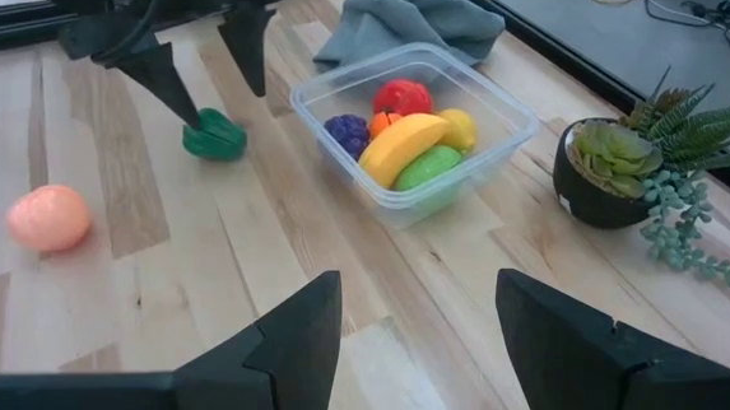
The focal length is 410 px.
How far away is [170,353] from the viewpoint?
11.49 inches

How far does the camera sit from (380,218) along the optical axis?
1.205 feet

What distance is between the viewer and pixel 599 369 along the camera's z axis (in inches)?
2.41

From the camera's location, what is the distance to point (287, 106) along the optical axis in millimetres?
474

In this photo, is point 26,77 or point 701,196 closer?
point 701,196

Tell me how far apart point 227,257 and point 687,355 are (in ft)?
1.071

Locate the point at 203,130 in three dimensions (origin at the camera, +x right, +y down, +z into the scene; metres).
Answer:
(-0.149, -0.069, 0.389)

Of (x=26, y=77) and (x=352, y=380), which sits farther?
(x=26, y=77)

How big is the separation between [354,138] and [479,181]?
0.127 meters

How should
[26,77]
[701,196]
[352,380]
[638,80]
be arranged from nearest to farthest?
1. [352,380]
2. [701,196]
3. [26,77]
4. [638,80]

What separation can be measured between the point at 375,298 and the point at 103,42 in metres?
0.260

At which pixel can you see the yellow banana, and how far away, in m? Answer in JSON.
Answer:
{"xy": [405, 144], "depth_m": 0.333}

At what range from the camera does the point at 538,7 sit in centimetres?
254.1

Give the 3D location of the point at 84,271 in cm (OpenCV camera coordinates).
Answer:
(-22.4, 5.4, 33.6)

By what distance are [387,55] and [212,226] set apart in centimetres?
23.4

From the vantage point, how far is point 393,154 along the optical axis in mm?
333

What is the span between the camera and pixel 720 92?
1.964 m

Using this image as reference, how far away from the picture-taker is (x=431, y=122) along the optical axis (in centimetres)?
33.6
